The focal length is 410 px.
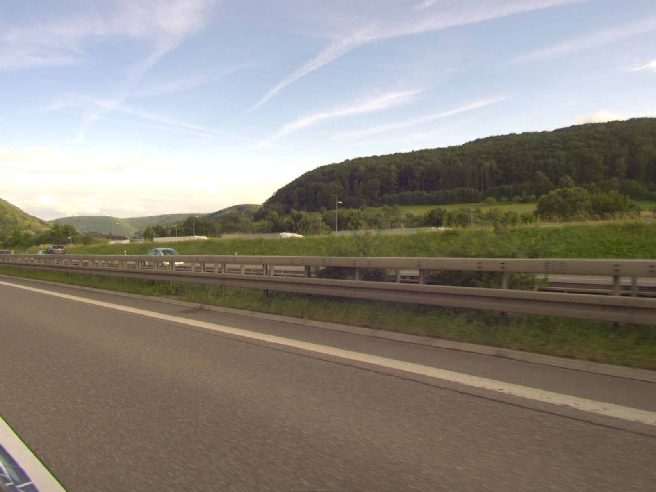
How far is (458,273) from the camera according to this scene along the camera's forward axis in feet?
24.3

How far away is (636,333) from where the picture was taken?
4.97 metres

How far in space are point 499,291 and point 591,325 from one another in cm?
135

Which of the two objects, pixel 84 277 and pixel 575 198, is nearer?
pixel 84 277

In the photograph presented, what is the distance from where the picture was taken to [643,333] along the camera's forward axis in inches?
199

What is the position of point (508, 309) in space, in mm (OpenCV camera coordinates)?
(2471, 852, 5698)

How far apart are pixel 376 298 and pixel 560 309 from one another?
2.76 m

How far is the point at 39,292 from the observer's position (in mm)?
14845

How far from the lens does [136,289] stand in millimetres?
13279

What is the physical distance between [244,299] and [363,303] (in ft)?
13.4

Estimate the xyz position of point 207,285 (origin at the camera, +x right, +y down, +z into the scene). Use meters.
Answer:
(-3.06, 0.98, 10.30)

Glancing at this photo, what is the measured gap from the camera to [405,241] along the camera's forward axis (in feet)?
105

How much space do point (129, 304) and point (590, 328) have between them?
10.6 metres

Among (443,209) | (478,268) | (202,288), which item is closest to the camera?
(478,268)

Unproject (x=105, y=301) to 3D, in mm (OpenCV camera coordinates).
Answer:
(-6548, 1574, 11861)

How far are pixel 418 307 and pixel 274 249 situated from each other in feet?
112

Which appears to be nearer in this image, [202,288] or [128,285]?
[202,288]

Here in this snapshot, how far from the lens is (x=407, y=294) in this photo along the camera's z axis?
22.0 feet

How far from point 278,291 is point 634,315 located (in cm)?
595

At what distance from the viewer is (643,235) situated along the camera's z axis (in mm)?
22560

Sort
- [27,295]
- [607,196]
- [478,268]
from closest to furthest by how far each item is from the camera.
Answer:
[478,268] → [27,295] → [607,196]

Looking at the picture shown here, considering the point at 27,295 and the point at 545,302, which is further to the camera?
the point at 27,295

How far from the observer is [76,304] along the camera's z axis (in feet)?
36.8
